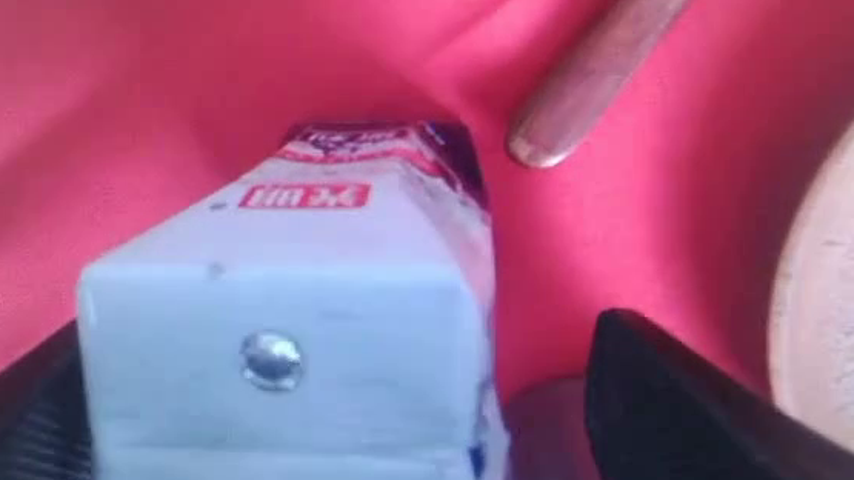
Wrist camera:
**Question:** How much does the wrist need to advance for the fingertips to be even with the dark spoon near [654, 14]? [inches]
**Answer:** The dark spoon near [654, 14] is 2.4 in ahead.

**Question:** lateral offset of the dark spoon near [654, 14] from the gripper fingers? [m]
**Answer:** 0.062 m right, roughly.

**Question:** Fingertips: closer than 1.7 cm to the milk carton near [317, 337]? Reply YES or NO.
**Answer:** NO

